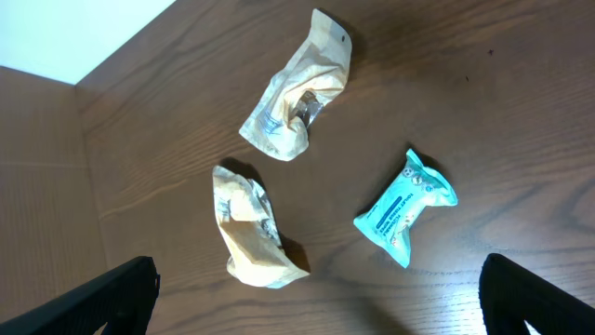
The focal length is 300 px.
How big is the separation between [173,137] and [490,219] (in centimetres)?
54.0

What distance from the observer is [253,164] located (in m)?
0.502

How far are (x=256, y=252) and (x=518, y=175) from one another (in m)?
0.348

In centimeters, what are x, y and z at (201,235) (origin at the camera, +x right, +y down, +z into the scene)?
(-17.8, 12.3, 54.8)

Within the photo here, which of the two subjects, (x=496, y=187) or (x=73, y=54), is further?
(x=73, y=54)

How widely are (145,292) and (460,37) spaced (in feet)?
1.394

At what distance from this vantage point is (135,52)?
2.127 ft

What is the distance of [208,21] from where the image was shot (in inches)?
21.94

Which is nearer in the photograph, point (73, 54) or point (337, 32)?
point (337, 32)

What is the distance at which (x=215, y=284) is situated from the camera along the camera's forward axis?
529 mm

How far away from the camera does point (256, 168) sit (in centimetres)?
50.0

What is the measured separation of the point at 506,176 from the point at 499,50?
148mm

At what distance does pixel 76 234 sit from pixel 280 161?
500 millimetres

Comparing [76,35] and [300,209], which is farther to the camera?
[76,35]

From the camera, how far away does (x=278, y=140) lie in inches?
16.81

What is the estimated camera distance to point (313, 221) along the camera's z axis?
0.451 m

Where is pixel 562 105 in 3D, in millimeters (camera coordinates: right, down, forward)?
(288, -68, 327)

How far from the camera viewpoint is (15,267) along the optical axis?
0.542 meters

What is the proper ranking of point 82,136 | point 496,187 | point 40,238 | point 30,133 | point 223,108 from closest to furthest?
1. point 496,187
2. point 223,108
3. point 40,238
4. point 30,133
5. point 82,136

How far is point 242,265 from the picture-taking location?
438mm

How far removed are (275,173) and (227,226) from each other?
11.0 cm

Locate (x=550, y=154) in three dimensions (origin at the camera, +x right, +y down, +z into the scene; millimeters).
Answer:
(277, -15, 330)

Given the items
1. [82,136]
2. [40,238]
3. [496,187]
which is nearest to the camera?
[496,187]
